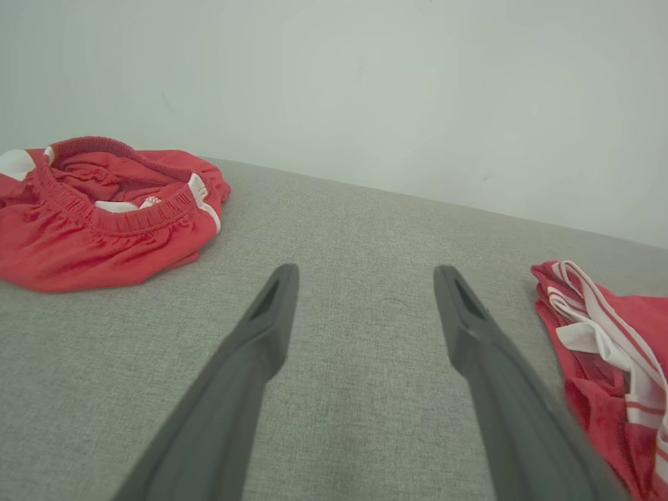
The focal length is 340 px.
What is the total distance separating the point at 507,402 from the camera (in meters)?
0.06

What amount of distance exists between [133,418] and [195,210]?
160mm

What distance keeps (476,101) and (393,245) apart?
1.240ft

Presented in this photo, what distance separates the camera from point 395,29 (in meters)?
0.51

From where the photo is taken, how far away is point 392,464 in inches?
6.43

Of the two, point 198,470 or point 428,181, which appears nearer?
point 198,470

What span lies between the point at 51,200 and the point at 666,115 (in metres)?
0.84

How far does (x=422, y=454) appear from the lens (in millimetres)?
169

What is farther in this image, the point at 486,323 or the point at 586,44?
the point at 586,44

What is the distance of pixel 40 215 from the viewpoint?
10.29 inches

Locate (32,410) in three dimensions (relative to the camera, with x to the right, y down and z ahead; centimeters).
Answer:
(-15.2, 8.0, 16.7)

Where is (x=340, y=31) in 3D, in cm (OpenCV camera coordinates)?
(1.1, -33.1, 51.6)

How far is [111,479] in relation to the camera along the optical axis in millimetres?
149

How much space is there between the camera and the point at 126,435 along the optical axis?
163 millimetres

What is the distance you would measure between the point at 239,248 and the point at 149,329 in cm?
9.5

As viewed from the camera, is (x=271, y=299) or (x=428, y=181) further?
(x=428, y=181)

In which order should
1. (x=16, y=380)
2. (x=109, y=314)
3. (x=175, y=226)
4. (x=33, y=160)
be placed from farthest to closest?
(x=33, y=160) → (x=175, y=226) → (x=109, y=314) → (x=16, y=380)

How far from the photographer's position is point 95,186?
30.2cm

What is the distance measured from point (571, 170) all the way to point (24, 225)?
751 millimetres

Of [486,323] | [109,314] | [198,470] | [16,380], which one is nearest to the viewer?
[198,470]

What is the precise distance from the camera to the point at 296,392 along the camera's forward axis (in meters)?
0.19

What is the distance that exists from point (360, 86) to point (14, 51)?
1.895 feet

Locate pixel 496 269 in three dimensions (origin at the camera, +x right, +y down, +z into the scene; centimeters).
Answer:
(15.4, 1.8, 30.6)
